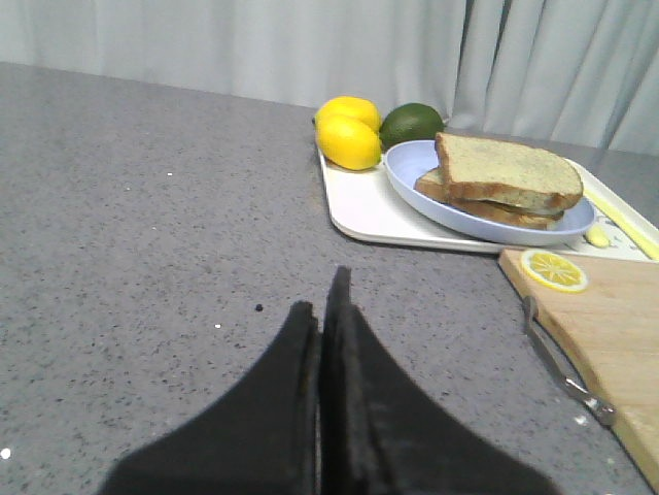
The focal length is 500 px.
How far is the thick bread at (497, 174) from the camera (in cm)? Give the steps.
True size ≈ 14.0 cm
Endpoints: (442, 167), (582, 186)
Size in pixels = √((582 - 442)² + (186 - 167)²) = 141 px
Depth = focal length · true size / size in pixels = 500 · 14.0 / 141 = 49.6 cm
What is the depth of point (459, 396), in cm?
32.5
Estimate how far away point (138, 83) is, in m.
0.734
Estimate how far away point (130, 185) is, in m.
0.483
